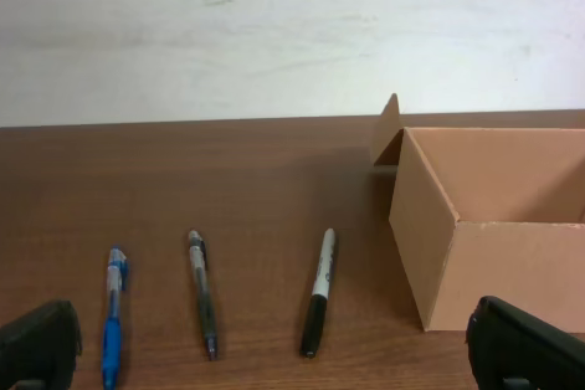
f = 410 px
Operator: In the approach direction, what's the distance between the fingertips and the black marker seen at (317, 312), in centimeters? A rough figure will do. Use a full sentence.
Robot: Only counting the approach direction, the black marker seen at (317, 312) is forward of the fingertip plane by 15 centimeters.
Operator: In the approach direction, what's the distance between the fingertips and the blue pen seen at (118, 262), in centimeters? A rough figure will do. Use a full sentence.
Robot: Only counting the approach direction, the blue pen seen at (118, 262) is forward of the fingertip plane by 21 centimeters.
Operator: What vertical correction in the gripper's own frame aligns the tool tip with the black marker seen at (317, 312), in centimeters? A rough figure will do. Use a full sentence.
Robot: The gripper's vertical error to the black marker seen at (317, 312), expressed in its own frame, is 15 centimeters down.
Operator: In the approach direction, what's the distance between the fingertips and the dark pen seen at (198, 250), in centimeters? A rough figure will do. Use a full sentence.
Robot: Only counting the approach direction, the dark pen seen at (198, 250) is forward of the fingertip plane by 22 centimeters.
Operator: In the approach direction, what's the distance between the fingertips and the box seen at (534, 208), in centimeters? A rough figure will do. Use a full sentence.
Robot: Only counting the approach direction, the box seen at (534, 208) is forward of the fingertip plane by 26 centimeters.
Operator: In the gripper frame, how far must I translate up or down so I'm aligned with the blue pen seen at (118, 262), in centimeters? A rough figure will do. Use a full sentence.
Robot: In the gripper's frame, the vertical correction needed to align with the blue pen seen at (118, 262) is 14 centimeters down.
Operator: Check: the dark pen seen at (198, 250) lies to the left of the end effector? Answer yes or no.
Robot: yes
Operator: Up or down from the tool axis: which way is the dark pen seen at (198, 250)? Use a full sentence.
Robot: In the gripper's frame, pointing straight at the dark pen seen at (198, 250) requires the gripper to move down.
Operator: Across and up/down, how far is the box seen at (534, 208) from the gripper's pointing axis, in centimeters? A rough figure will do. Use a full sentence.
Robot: To line the gripper up with the box seen at (534, 208) in its own frame, it should move 24 centimeters to the right and 12 centimeters down.
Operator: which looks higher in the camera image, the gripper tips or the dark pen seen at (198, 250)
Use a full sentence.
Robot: In the camera image, the dark pen seen at (198, 250) appears higher than the gripper tips.
